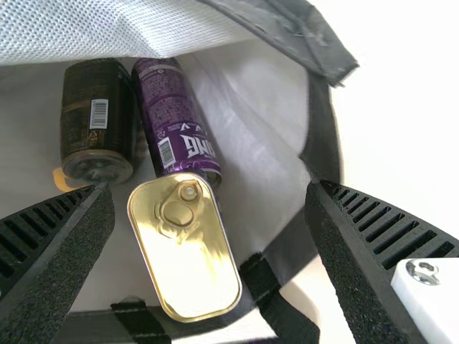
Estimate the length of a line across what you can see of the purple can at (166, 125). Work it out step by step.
Actual span ≈ 5.3 cm
Endpoints: (145, 131), (201, 117)
Apparent span = sqrt((201 - 145)^2 + (131 - 117)^2) = 58 px
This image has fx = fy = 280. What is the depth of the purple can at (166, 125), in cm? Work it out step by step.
Distance from the camera = focal length * actual span / apparent span = 280 * 5.3 / 58 = 25.6 cm
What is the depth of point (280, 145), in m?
0.285
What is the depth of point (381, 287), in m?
0.063
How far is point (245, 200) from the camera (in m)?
0.264
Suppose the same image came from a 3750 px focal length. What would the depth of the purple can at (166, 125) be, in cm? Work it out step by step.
Distance from the camera = focal length * actual span / apparent span = 3750 * 5.3 / 58 = 342.7 cm
